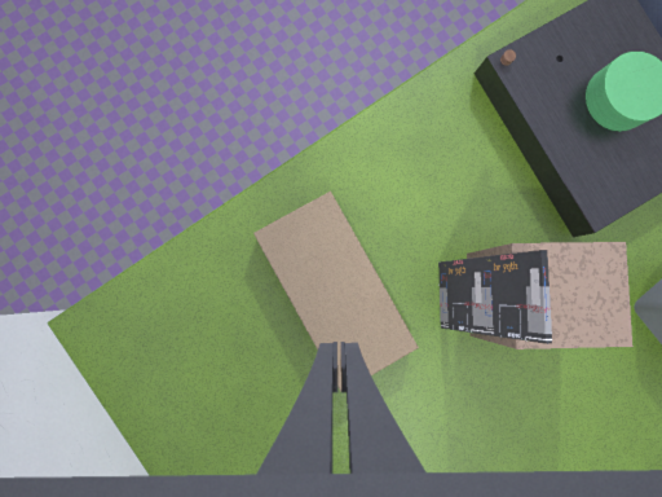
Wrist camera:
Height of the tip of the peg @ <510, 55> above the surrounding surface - 0.7 cm
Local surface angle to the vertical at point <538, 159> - 0 degrees
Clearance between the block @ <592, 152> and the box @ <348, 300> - 16.5 cm
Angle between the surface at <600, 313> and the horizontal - 0 degrees
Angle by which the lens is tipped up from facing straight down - 6 degrees
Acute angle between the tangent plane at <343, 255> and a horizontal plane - 0 degrees
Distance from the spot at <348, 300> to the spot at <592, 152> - 23.0 cm
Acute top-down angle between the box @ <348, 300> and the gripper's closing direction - 62 degrees
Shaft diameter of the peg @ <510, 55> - 1.0 cm
